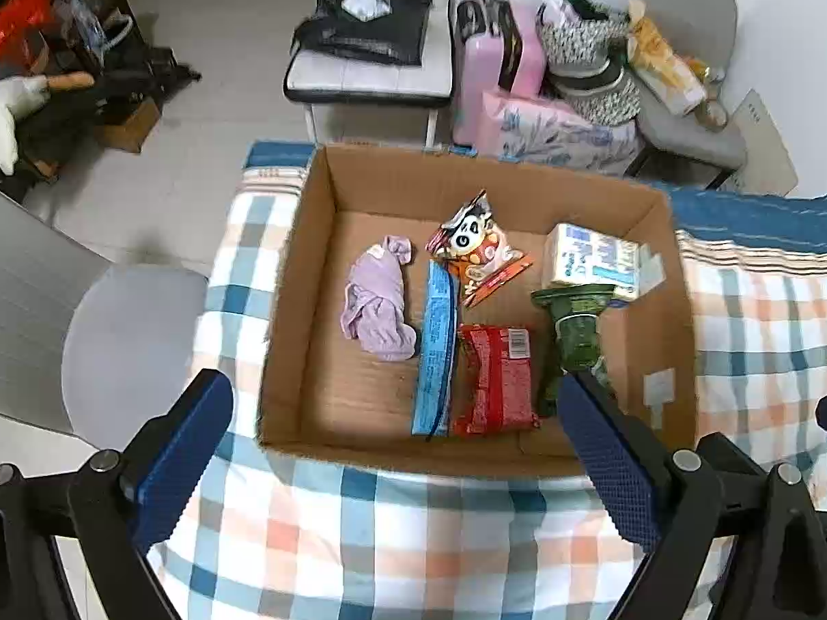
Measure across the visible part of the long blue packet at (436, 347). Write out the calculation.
Physical size ≈ 15.3 cm
Edges: (428, 436), (445, 269)
Size in pixels = √((445 − 428)² + (436 − 269)²) = 168 px
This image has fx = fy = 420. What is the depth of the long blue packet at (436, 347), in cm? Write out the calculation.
Depth = focal length × physical size ÷ size in pixels = 420 × 15.3 ÷ 168 = 38.2 cm
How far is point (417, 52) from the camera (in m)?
0.98
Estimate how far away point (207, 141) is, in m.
1.42
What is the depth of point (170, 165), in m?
1.38
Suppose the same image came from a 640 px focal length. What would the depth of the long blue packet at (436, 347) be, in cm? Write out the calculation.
Depth = focal length × physical size ÷ size in pixels = 640 × 15.3 ÷ 168 = 58.3 cm
